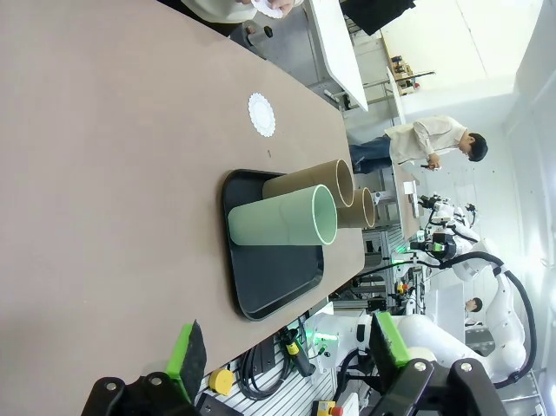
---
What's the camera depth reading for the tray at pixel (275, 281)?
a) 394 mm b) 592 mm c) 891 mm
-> b
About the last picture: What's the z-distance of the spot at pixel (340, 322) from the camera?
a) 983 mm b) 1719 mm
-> a
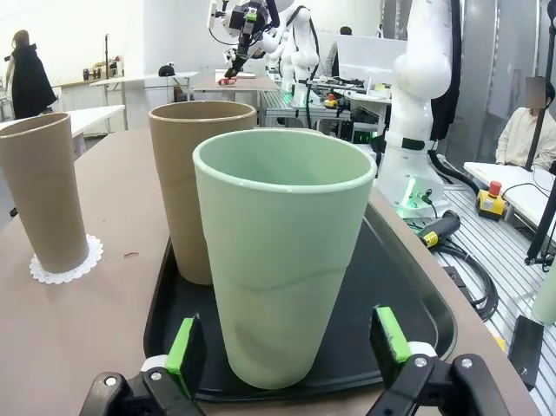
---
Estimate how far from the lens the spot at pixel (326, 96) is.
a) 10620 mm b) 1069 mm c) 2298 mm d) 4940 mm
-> c
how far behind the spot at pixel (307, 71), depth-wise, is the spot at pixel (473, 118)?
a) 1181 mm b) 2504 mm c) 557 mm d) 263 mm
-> a
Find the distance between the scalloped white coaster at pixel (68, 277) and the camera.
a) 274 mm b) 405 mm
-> a
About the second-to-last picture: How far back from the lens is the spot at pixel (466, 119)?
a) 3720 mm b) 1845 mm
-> a
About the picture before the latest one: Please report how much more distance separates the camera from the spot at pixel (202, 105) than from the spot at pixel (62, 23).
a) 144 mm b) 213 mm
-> b
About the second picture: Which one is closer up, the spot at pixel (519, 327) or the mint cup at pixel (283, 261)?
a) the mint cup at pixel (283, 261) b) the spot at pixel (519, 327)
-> a
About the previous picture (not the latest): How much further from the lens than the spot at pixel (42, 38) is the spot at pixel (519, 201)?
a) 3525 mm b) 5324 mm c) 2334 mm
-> a
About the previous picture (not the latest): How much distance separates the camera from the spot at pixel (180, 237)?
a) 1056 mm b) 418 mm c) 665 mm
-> b
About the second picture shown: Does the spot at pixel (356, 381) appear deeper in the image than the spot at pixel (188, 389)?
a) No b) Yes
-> b
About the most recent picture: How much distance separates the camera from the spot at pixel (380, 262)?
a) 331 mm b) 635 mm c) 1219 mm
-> a
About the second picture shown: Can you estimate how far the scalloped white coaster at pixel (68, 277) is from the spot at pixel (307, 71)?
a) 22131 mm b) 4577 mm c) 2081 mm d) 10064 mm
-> c
